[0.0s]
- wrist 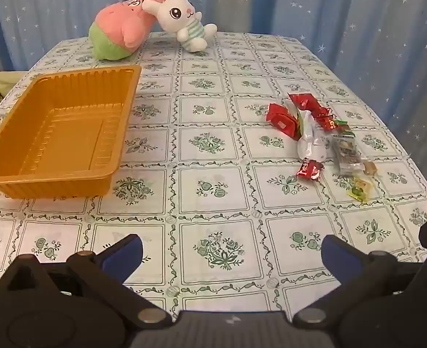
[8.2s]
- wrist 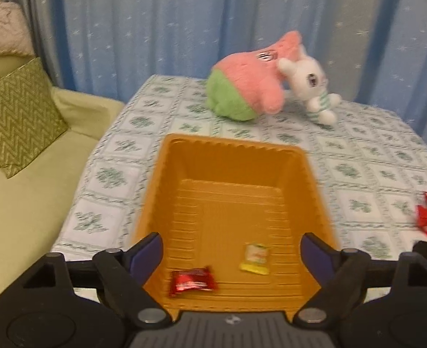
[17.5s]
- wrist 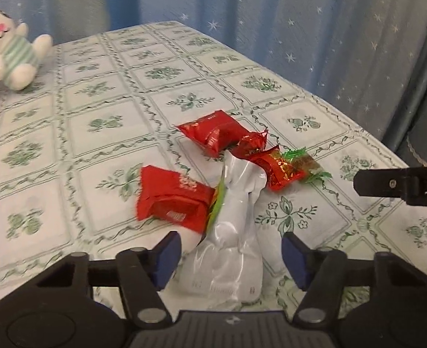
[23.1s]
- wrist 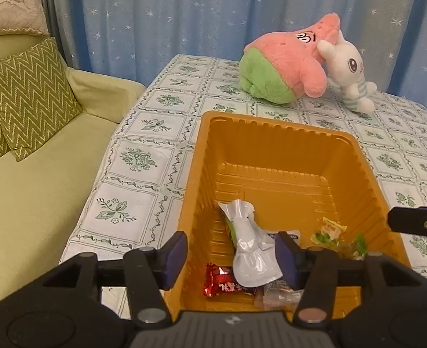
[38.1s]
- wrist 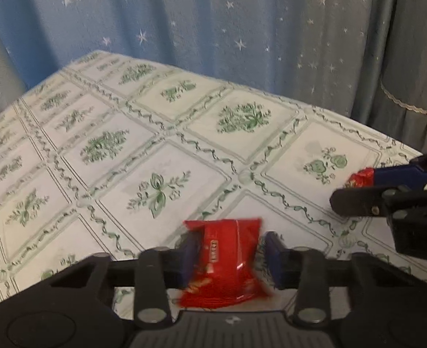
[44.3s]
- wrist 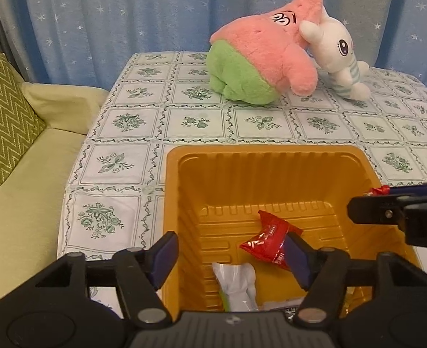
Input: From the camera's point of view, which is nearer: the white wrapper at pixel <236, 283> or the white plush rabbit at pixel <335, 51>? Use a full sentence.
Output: The white wrapper at pixel <236, 283> and the white plush rabbit at pixel <335, 51> differ in depth, and the closer of them is the white wrapper.
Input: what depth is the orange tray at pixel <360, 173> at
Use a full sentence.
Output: Seen from the camera, the orange tray at pixel <360, 173> lies at a depth of 0.264 m.
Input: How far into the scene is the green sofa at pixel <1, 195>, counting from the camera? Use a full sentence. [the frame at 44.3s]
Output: The z-distance from the camera to the green sofa at pixel <1, 195> is 0.700 m.
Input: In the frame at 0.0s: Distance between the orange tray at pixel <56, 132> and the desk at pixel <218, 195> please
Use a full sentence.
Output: The direct distance between the orange tray at pixel <56, 132> and the desk at pixel <218, 195> works out to 0.297 m.
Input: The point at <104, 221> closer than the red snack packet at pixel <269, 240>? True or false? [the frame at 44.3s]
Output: false
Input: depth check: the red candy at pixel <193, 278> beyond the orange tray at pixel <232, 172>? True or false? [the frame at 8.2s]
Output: false
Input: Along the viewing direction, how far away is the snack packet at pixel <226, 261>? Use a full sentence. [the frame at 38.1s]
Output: Relative to the camera, the snack packet at pixel <226, 261> sits at a depth of 0.131 m.
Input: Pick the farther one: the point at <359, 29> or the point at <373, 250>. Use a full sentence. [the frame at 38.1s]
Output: Of the point at <359, 29> and the point at <373, 250>, the camera is farther from the point at <359, 29>.
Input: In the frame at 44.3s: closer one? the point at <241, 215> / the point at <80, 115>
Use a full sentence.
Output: Of the point at <241, 215> and the point at <80, 115>, the camera is closer to the point at <241, 215>.
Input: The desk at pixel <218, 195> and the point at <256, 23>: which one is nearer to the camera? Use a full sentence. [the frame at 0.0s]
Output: Between the desk at pixel <218, 195> and the point at <256, 23>, the one more in the foreground is the desk at pixel <218, 195>.
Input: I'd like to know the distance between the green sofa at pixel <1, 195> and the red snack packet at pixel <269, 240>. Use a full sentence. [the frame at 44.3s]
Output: The distance from the green sofa at pixel <1, 195> to the red snack packet at pixel <269, 240> is 0.880 m.
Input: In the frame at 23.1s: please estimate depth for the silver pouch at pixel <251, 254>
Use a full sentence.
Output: Looking through the camera, the silver pouch at pixel <251, 254> is about 0.236 m away.
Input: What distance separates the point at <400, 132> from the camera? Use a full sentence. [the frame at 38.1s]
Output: The picture puts the point at <400, 132> at a depth of 0.925 m.
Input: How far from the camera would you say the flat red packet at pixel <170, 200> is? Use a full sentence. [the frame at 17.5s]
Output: From where the picture was taken, the flat red packet at pixel <170, 200> is about 0.184 m away.
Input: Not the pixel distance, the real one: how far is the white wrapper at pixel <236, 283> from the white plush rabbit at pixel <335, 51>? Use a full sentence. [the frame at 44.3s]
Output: The direct distance between the white wrapper at pixel <236, 283> and the white plush rabbit at pixel <335, 51> works out to 0.383 m.
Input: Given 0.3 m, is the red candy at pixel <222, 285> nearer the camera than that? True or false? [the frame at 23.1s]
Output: true
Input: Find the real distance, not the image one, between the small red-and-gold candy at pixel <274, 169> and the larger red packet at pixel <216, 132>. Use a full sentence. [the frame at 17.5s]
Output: A string stretched from the small red-and-gold candy at pixel <274, 169> to the larger red packet at pixel <216, 132> would measure 0.060 m.
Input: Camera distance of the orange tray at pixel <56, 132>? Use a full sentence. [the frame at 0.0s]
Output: Measured from the camera, the orange tray at pixel <56, 132> is 0.409 m away.
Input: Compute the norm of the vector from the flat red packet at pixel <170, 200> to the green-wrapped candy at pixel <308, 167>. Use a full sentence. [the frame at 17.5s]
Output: The green-wrapped candy at pixel <308, 167> lies at a distance from the flat red packet at pixel <170, 200> of about 0.122 m.
